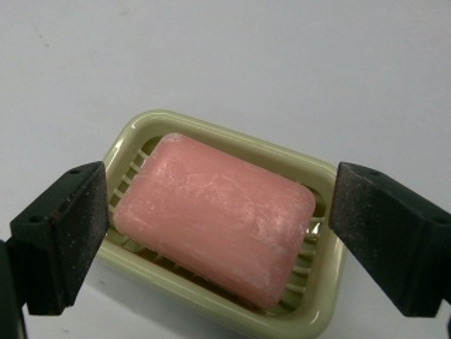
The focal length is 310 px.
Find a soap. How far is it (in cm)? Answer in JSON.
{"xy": [210, 209], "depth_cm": 12.8}
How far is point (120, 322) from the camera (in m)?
0.15
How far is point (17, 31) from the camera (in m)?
0.26
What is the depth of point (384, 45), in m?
0.23
